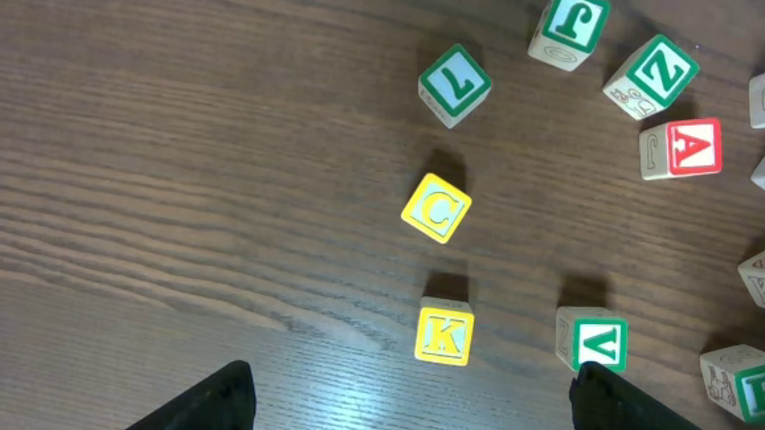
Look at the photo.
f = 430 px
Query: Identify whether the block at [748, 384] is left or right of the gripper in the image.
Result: Right.
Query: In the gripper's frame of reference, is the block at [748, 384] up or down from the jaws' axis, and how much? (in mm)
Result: 107 mm down.
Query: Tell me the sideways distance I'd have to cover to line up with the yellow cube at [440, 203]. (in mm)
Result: 17 mm to the right.
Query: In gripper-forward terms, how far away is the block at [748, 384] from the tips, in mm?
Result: 106 mm.
